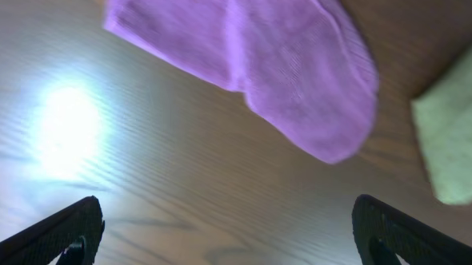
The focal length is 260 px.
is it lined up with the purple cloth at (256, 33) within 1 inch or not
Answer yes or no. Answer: no
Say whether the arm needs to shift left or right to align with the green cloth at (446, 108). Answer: right
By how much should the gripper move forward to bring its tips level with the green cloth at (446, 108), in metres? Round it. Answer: 0.18
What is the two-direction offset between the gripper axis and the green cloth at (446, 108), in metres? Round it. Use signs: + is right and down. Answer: 0.23, 0.03
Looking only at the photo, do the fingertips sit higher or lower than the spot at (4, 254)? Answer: higher
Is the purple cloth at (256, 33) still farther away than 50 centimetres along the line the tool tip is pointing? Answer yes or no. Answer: no
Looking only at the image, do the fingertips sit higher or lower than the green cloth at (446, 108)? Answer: lower
